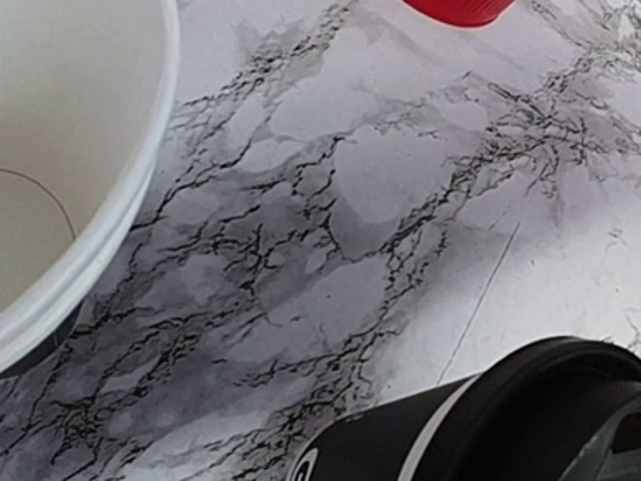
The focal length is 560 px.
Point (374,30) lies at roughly 26.5 centimetres from the camera.
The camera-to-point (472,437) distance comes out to 8.8 centimetres.
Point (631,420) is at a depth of 8.7 centimetres.
